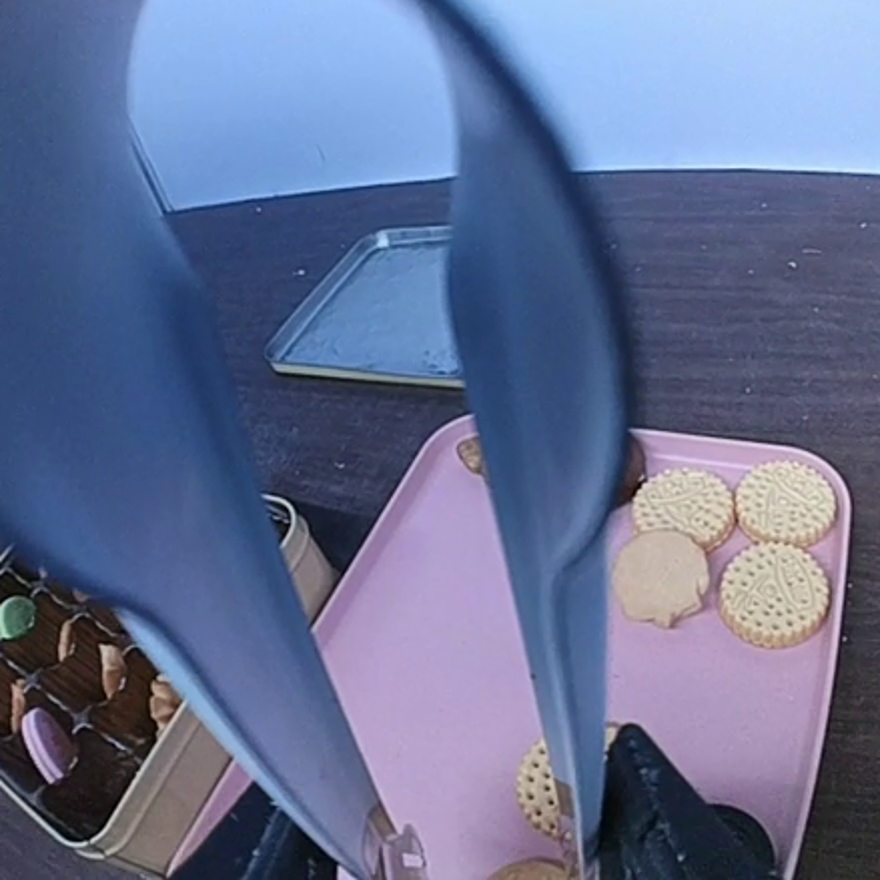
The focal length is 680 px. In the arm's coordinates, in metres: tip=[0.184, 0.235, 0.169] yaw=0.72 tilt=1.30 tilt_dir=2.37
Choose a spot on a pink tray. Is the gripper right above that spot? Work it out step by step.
Pink tray: at (421, 608)
Where the gripper would land: below the picture
Gap right in the picture ~ -0.063 m
Gap up in the picture ~ 0.134 m
Picture right, in the arm's axes = (cos(yaw), sin(yaw)) = (cos(0.72), sin(0.72)) = (0.752, 0.659)
Picture up, in the arm's axes = (-sin(yaw), cos(yaw)) = (-0.659, 0.752)
Move = gap right * picture right + gap up * picture up = -0.063 * (0.752, 0.659) + 0.134 * (-0.659, 0.752) = (-0.136, 0.059) m
New position = tip + move = (0.184, 0.235) + (-0.136, 0.059) = (0.048, 0.294) m
Length of the move = sqrt((-0.136)**2 + 0.059**2) = 0.148 m
Lined up (within 0.02 m)? 0.148 >= 0.02, so no
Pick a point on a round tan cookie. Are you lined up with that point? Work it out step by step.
Round tan cookie: at (774, 590)
Where the gripper would land: below the picture
Gap right in the picture ~ 0.089 m
Gap up in the picture ~ 0.105 m
Picture right, in the arm's axes = (cos(yaw), sin(yaw)) = (cos(0.72), sin(0.72)) = (0.752, 0.659)
Picture up, in the arm's axes = (-sin(yaw), cos(yaw)) = (-0.659, 0.752)
Move = gap right * picture right + gap up * picture up = 0.089 * (0.752, 0.659) + 0.105 * (-0.659, 0.752) = (-0.002, 0.138) m
New position = tip + move = (0.184, 0.235) + (-0.002, 0.138) = (0.182, 0.373) m
Length of the move = sqrt((-0.002)**2 + 0.138**2) = 0.138 m
Lined up (within 0.02 m)? 0.138 >= 0.02, so no
